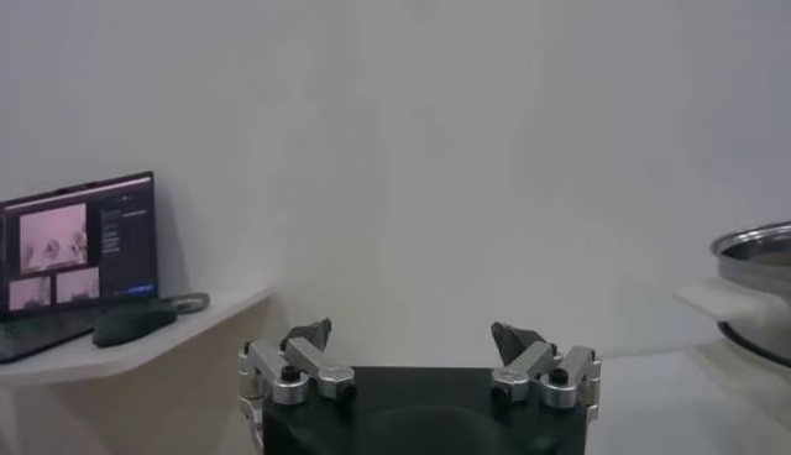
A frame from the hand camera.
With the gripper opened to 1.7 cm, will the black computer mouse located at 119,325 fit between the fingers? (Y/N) N
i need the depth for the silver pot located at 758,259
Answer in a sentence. Its depth is about 40.8 cm.
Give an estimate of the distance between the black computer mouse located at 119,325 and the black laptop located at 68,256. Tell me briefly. About 43.5 cm.
